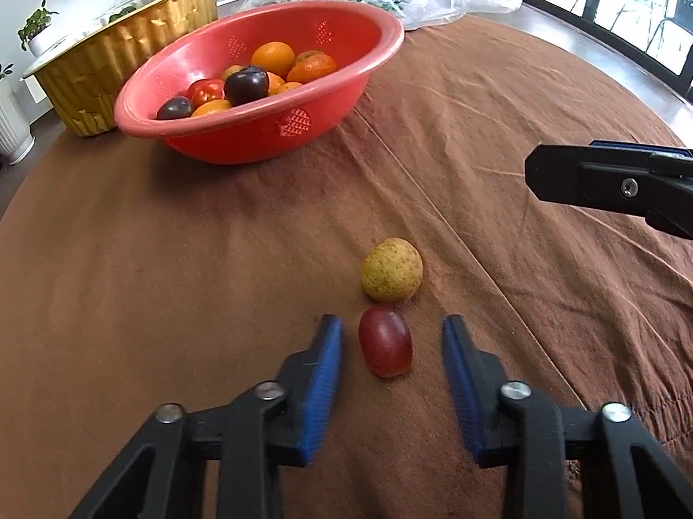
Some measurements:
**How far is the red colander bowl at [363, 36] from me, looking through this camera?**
21.8 cm

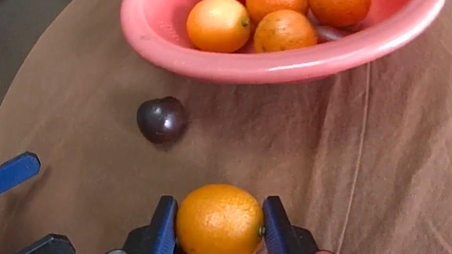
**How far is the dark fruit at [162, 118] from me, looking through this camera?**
15.8 cm

